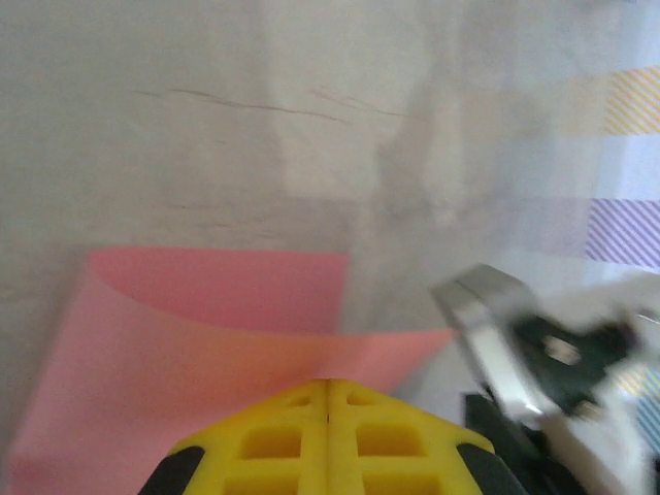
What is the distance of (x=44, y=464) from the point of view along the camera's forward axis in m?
0.08

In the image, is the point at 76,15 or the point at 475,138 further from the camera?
the point at 475,138

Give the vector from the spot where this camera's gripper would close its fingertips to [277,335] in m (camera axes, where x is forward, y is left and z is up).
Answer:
(0.035, 0.015, 0.008)

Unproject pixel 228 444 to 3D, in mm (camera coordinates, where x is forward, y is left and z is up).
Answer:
(64, 15, -31)

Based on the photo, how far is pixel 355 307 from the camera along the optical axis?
0.15m

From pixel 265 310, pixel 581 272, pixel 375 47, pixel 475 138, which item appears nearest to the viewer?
pixel 265 310

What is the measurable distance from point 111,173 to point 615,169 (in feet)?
2.12

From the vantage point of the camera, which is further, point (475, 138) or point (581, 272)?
point (581, 272)

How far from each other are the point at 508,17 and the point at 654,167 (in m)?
0.43

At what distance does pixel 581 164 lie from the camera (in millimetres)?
430

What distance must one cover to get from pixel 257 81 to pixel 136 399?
8.7cm

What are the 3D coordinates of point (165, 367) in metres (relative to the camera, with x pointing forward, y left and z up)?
(0.105, 0.042, -0.031)

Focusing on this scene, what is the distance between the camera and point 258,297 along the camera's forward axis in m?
0.12

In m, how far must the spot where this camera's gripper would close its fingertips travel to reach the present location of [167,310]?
0.04

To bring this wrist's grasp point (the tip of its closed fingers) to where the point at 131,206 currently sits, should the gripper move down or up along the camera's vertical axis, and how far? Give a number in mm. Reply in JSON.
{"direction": "up", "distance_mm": 44}

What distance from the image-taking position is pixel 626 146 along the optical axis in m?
0.54

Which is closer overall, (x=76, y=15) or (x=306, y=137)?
(x=76, y=15)

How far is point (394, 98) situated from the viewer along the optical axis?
0.514 feet

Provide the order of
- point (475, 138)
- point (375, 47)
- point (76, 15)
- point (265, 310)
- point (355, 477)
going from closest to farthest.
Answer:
point (355, 477) < point (76, 15) < point (265, 310) < point (375, 47) < point (475, 138)

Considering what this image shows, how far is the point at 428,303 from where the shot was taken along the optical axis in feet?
0.66

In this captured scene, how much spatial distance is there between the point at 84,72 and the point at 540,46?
0.30 m

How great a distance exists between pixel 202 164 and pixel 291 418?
63 mm

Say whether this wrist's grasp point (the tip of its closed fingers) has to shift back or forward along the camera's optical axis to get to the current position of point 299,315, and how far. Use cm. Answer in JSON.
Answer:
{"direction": "forward", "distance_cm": 4.0}

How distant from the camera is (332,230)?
139mm

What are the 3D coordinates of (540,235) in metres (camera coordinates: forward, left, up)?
(0.345, -0.186, 0.011)

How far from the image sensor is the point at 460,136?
0.667 ft

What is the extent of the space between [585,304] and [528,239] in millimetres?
224
